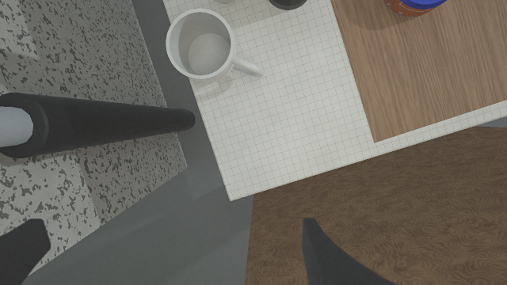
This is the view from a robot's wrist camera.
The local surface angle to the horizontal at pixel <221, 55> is 0°.
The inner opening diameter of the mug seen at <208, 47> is 7.0 cm.
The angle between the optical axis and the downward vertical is 5°.
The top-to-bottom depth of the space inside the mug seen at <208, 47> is 6.6 cm.
